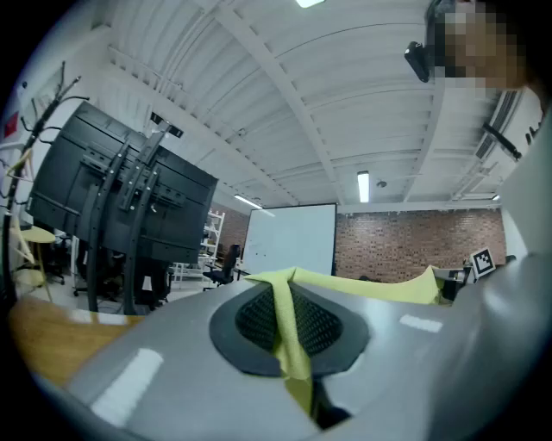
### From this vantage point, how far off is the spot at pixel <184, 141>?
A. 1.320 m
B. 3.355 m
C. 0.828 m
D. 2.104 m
D

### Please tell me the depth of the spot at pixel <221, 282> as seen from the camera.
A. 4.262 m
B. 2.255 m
B

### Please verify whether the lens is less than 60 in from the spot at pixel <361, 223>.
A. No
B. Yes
A

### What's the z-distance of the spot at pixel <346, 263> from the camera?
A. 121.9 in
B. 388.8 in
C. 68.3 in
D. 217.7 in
A

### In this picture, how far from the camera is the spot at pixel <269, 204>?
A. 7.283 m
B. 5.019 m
B

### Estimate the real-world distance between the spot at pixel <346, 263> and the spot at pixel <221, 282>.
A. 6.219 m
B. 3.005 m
B

